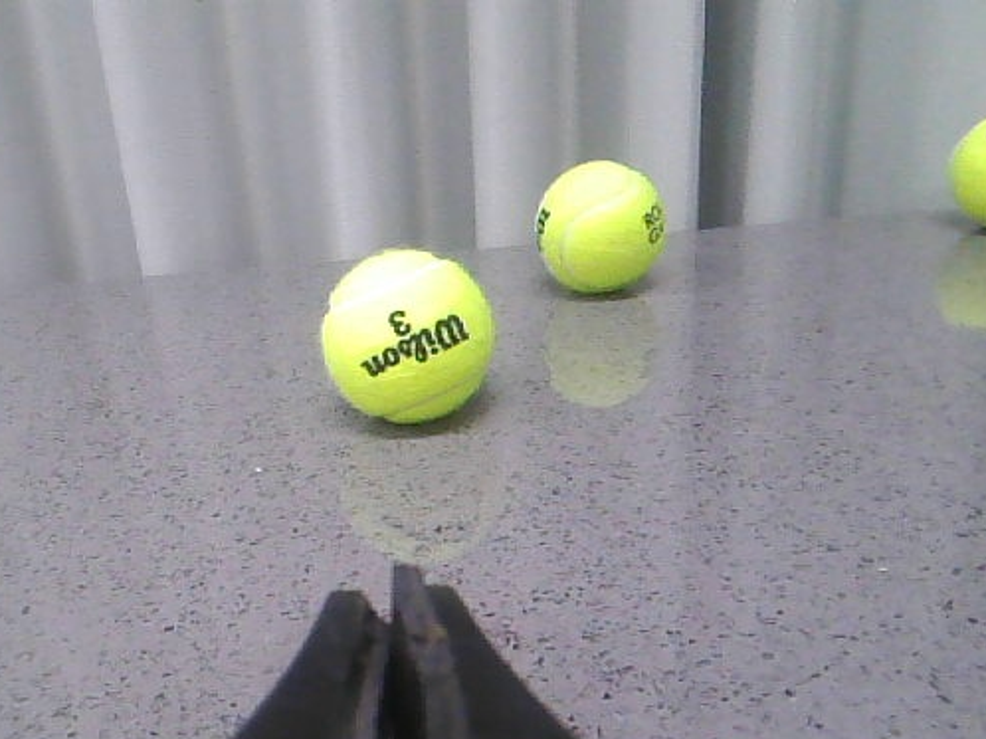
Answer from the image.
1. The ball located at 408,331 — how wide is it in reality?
Approx. 6.8 cm.
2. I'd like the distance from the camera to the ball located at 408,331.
Approx. 35.9 cm.
